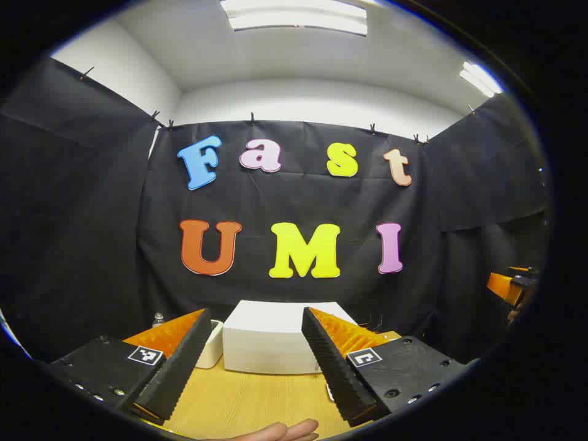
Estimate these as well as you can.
Looking at this photo, what's the depth of the spot at pixel (x=384, y=239), in inches? No need to be exact.
approximately 39 inches
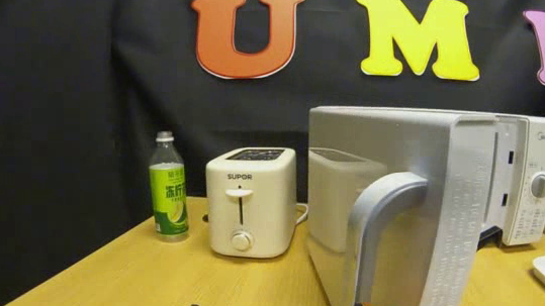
Looking at this photo, what's the depth of the green-labelled bottle at (x=168, y=188), in inches? No need to be exact.
approximately 21 inches
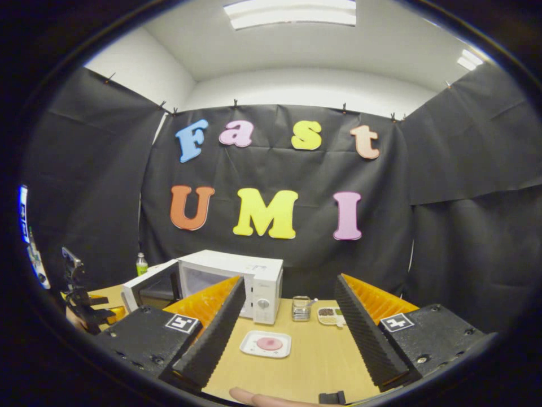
Looking at this photo, what's the depth of the little dish at (x=331, y=315), in inches? No need to be exact.
approximately 25 inches
